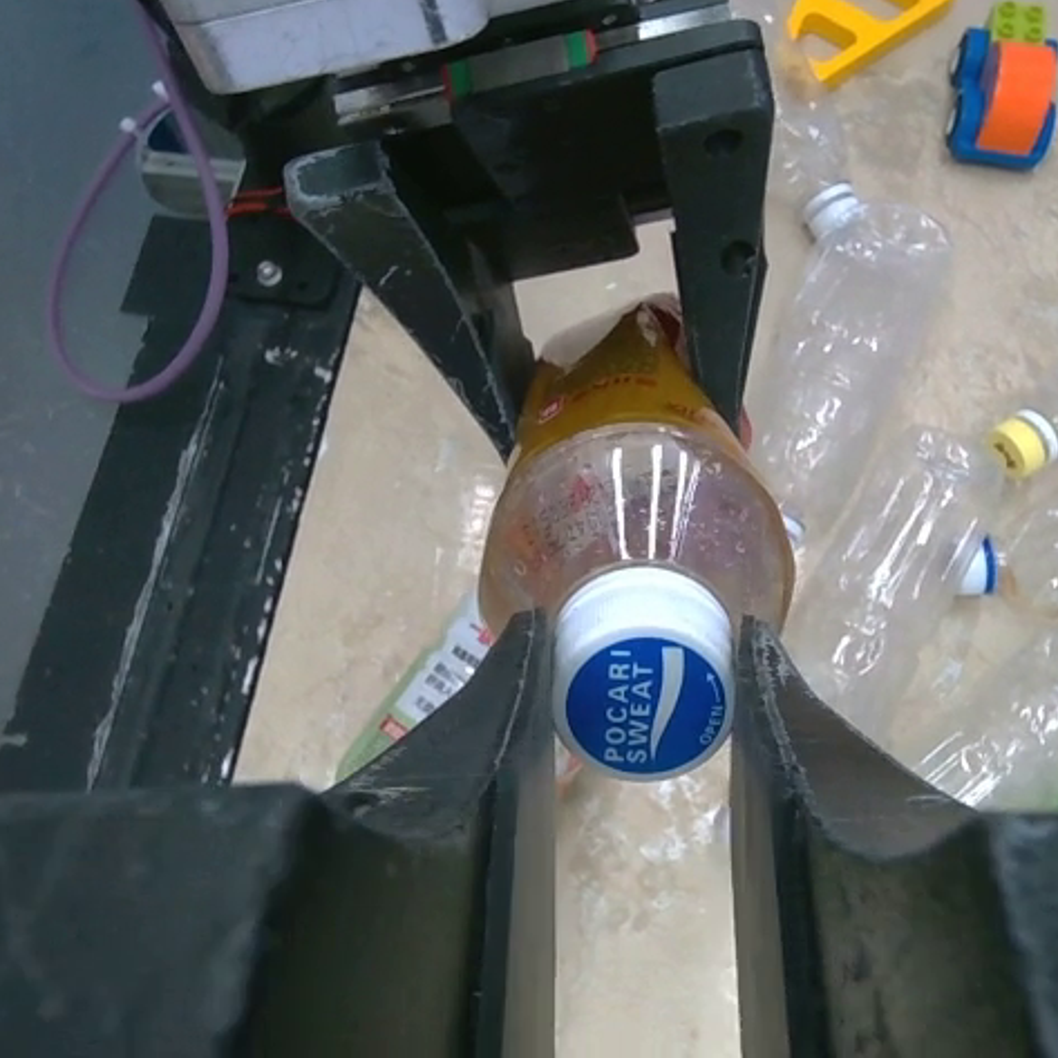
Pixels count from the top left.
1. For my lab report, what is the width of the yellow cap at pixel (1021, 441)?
~27 mm
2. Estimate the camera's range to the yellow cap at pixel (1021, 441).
~432 mm
